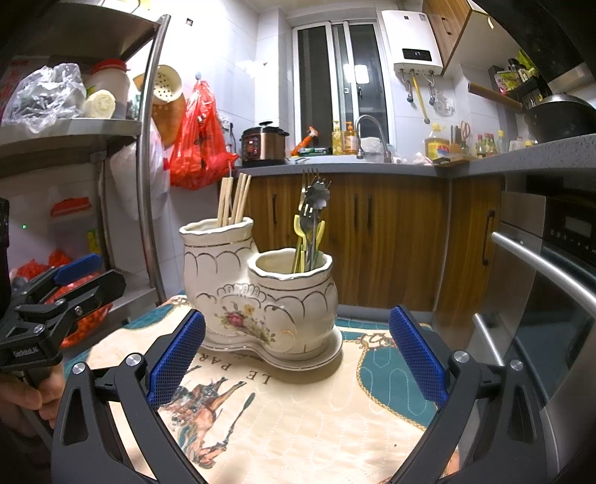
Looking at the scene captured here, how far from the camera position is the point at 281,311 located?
0.192 metres

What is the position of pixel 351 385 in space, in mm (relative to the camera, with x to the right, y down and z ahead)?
(54, 141, 199)

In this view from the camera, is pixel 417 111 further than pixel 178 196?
Yes

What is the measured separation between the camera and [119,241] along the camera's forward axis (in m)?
0.689

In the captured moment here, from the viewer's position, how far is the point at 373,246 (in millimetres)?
1026

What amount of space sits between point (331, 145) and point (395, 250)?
40.25 inches

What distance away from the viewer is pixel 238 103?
1.303 metres

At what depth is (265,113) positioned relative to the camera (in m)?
1.465

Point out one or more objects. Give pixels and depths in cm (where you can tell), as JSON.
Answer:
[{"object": "metal rack", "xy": [145, 161], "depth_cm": 44.8}, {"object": "white ceramic double-pot holder", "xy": [257, 294], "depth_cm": 20.4}, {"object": "oven", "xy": [551, 298]}]

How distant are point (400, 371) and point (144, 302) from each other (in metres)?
0.575

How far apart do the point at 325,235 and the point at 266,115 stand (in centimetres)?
103.8

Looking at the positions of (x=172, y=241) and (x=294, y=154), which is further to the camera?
(x=294, y=154)

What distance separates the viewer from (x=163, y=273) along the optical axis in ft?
3.099

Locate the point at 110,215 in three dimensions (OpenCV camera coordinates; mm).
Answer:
(-696, -116, 636)

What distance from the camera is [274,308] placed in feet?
0.633

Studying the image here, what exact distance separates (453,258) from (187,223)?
1.243 m

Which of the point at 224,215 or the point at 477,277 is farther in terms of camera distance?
the point at 477,277

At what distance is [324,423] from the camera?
15.6 centimetres
